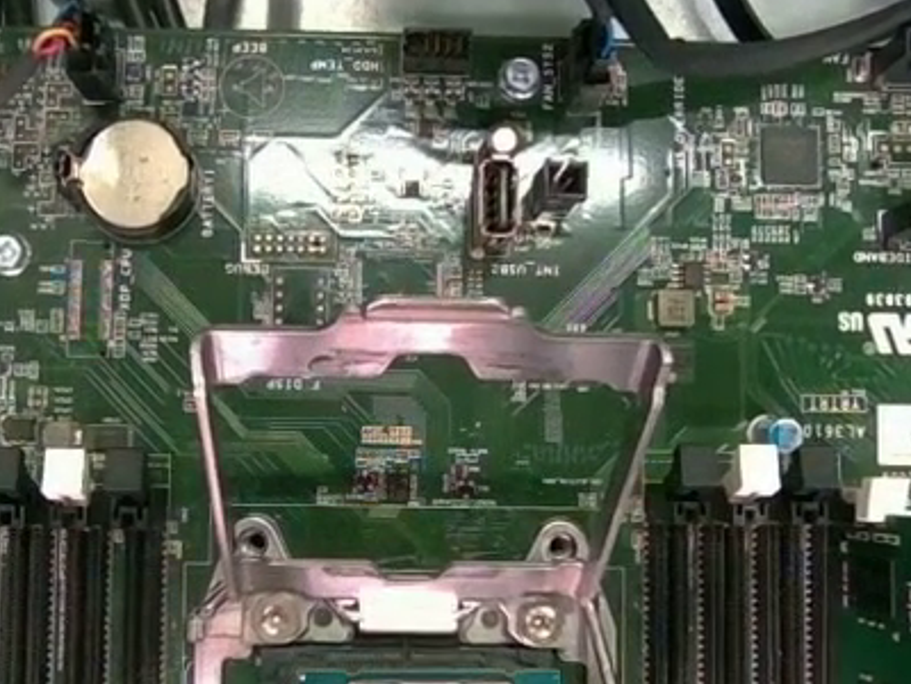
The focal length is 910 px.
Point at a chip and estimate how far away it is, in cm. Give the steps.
Pixel: (791, 151)
Endpoints: (759, 157), (818, 157)
Apparent size = 818 − 759 = 59 px
Physical size ≈ 1.1 cm
Depth = focal length × physical size / apparent size = 910 × 1.1 / 59 = 17.0 cm
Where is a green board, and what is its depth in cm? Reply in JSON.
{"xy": [725, 231], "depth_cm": 17.0}
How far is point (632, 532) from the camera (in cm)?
16.5
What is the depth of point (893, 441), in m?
0.17
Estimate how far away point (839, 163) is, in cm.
17.2
